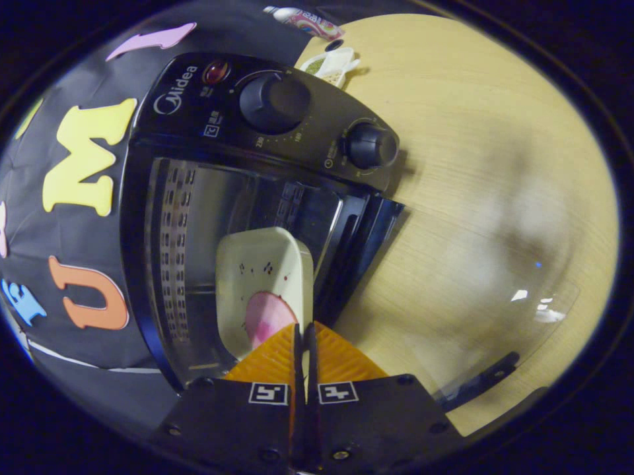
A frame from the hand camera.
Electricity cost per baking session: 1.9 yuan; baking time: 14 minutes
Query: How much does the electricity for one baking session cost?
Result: 1.9 yuan
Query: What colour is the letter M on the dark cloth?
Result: Yellow
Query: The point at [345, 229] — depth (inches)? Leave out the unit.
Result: 7.2
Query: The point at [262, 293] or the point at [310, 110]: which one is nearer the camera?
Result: point at [310, 110]
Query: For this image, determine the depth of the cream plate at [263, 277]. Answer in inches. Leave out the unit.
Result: 7.0
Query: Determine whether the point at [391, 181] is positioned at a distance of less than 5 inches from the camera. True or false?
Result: False
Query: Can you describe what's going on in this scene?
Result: A gripper with orange fingers is reaching toward a black Midea toaster oven, where a pale dish with something pink is in front of the gripper. The oven sits by a light wood-look surface, and a dark cloth with colourful letters lies on the other side.
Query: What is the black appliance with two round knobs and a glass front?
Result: A Midea toaster oven
